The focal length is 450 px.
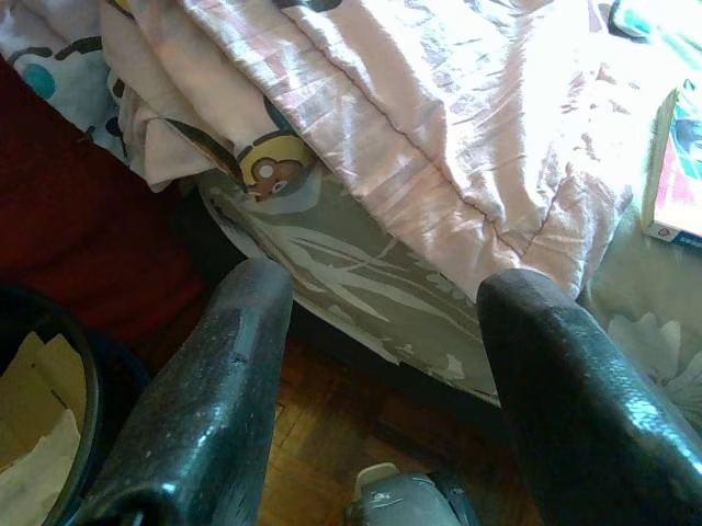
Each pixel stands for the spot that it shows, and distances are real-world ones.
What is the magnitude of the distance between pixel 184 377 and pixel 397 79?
29.6 centimetres

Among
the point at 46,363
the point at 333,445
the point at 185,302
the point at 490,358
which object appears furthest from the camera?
the point at 185,302

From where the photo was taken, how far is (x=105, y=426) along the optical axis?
0.374 m

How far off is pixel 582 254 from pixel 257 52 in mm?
254

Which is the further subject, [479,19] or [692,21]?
[692,21]

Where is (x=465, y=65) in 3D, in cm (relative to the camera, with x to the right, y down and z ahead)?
(8.8, -14.7, 33.4)

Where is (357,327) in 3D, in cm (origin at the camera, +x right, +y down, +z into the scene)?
(0.8, 7.2, 47.6)

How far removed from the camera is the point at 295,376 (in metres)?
0.690

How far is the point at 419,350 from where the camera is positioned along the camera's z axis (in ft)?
1.443

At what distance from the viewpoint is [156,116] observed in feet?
1.118

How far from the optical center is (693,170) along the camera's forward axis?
1.017 ft

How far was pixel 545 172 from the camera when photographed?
0.987 feet

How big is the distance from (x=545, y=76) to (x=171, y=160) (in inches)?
11.64

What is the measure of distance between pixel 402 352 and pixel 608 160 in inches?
10.31

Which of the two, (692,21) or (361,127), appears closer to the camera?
(361,127)

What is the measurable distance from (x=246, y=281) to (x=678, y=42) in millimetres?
502

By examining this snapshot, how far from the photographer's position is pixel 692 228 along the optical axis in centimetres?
28.3

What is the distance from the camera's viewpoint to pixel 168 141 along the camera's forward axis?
348 mm

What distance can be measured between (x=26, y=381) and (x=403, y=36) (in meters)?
0.538

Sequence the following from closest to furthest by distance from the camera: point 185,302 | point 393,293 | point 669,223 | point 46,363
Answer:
1. point 669,223
2. point 393,293
3. point 46,363
4. point 185,302

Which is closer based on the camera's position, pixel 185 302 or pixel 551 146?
pixel 551 146

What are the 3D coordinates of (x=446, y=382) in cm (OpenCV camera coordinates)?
(10.6, 13.4, 48.2)

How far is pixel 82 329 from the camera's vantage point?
409mm
